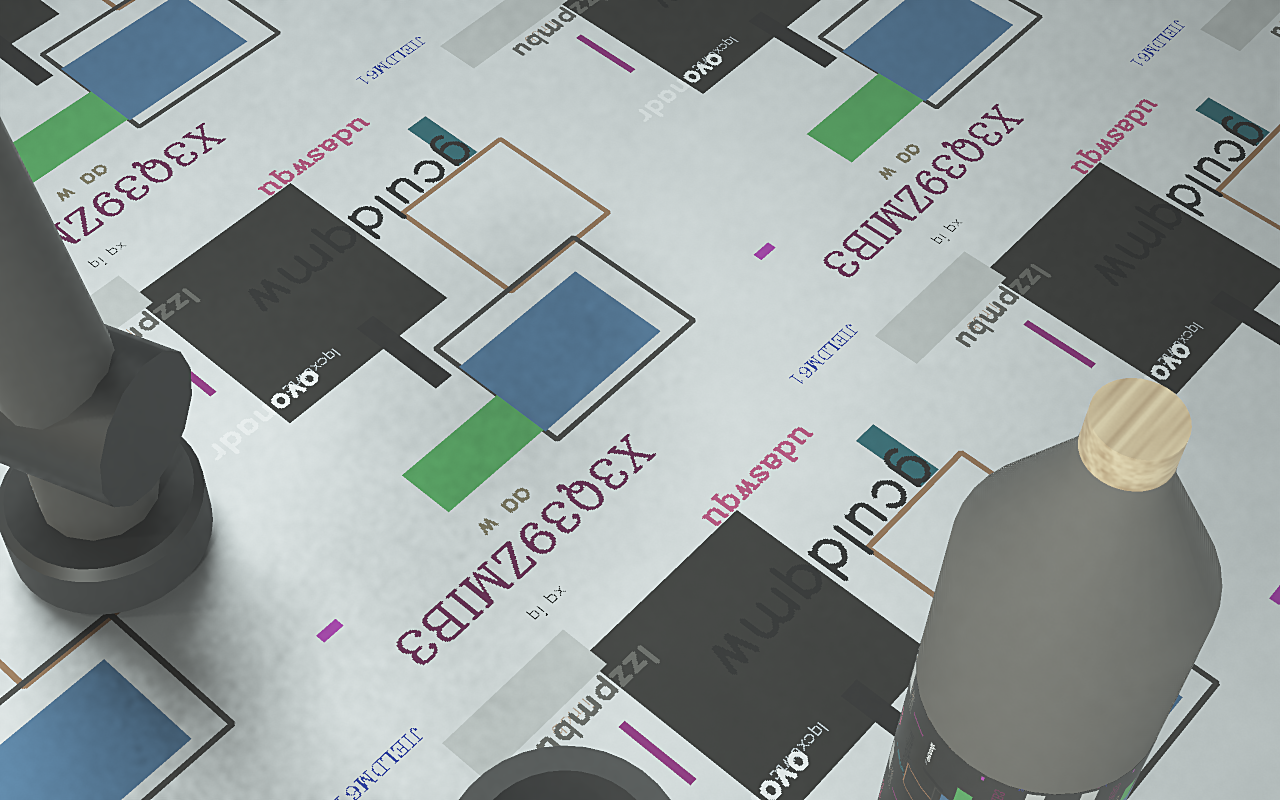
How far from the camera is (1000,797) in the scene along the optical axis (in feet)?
2.283

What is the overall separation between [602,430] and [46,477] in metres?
0.265

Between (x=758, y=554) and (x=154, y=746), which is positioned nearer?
(x=154, y=746)

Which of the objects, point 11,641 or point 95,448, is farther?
point 11,641

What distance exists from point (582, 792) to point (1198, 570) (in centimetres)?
29.6

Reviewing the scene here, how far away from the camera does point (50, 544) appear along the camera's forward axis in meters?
0.877

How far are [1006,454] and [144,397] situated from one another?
1.327 ft

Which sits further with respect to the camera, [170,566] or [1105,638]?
[170,566]

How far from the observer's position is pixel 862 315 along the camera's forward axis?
101.3 cm

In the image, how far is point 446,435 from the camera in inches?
37.85

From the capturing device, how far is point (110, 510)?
865mm

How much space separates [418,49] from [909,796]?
1.816 ft

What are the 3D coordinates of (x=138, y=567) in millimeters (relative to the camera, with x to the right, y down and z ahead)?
(-218, 73, 875)

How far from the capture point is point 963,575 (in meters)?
0.642

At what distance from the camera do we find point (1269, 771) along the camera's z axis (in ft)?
2.841

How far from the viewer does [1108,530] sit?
0.603m

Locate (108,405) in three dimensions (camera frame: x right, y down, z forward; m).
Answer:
(-0.212, 0.002, 0.802)

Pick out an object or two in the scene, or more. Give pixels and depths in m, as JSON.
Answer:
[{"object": "bottle", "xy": [1062, 616], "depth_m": 0.618}]
